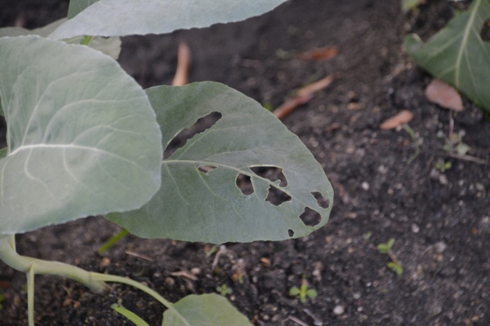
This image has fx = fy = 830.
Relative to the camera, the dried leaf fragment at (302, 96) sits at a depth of 72.0 centimeters.
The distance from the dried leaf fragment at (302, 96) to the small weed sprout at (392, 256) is 20.7 centimeters.
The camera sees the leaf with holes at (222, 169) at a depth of 47.8 centimeters.
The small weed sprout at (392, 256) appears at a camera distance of 56.0 centimeters.
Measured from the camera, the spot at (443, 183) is 59.0 centimeters away.
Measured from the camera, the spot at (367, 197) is 58.9 centimeters away.
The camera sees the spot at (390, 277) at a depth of 55.1 centimeters.
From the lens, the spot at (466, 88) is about 62.0 centimeters away.
